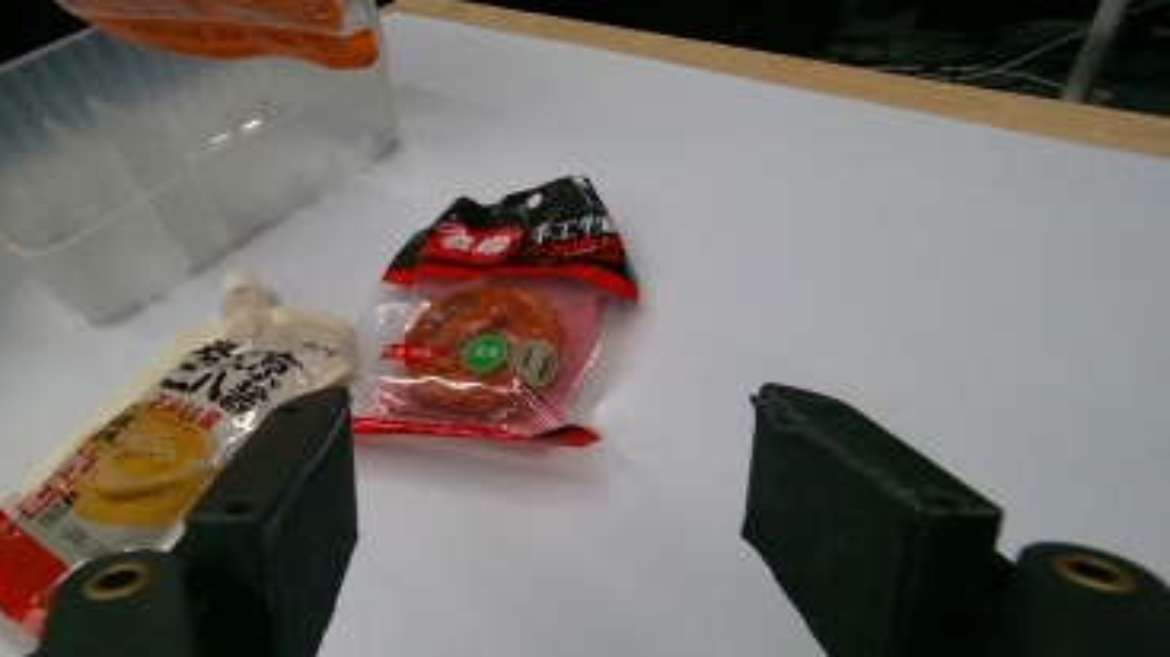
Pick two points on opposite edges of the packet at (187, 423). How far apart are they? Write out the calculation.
Physical size ≈ 15.9 cm
Edges: (1, 610), (301, 310)
Size in pixels = √((301 - 1)² + (610 - 310)²) = 424 px
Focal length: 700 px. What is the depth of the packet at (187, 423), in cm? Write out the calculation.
Distance from the camera = focal length · physical size / size in pixels = 700 · 15.9 / 424 = 26.2 cm
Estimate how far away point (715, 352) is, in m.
0.26
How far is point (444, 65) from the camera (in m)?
0.50
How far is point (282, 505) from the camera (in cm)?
7.1
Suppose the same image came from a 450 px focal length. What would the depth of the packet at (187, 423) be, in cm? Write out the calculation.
Distance from the camera = focal length · physical size / size in pixels = 450 · 15.9 / 424 = 16.9 cm
